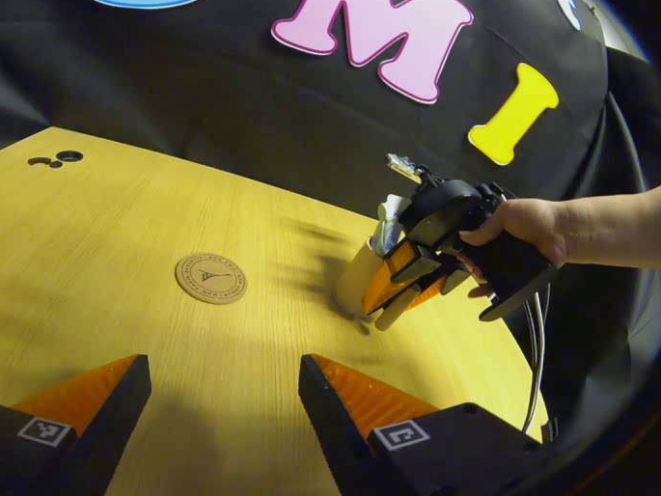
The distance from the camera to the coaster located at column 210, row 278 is 0.34 meters.
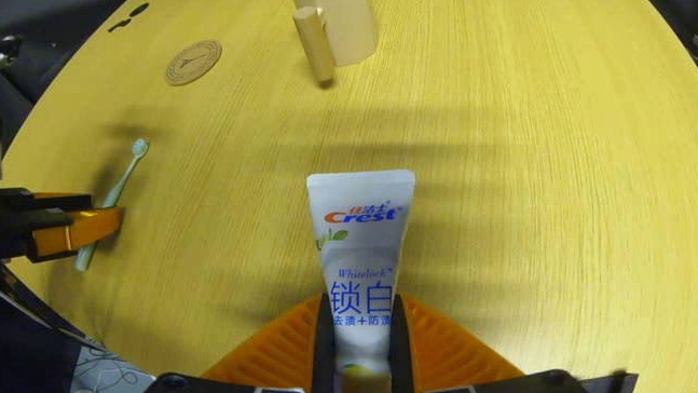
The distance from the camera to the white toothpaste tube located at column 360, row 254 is 0.14 meters.
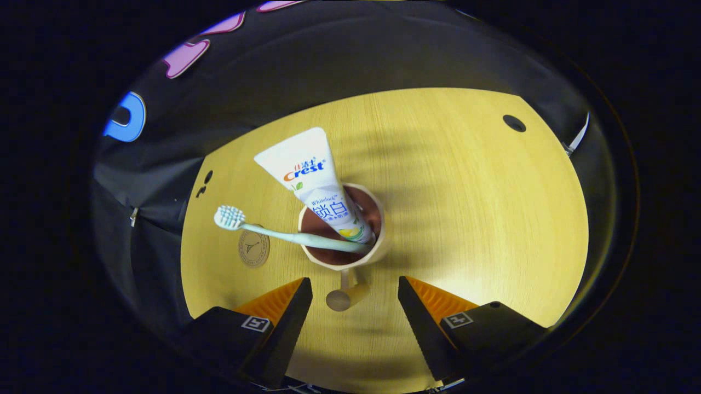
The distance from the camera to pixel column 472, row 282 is 0.16 meters.
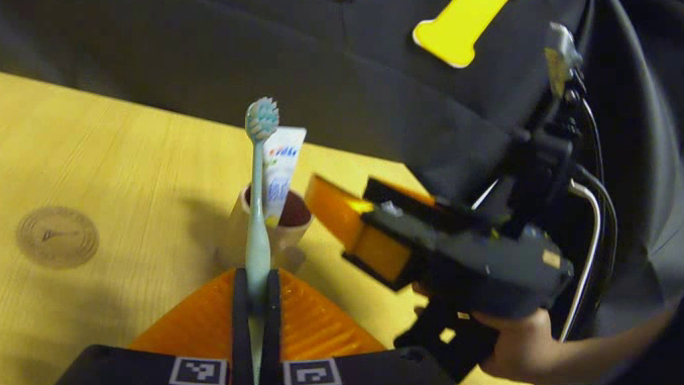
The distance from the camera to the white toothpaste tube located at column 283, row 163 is 0.31 meters.
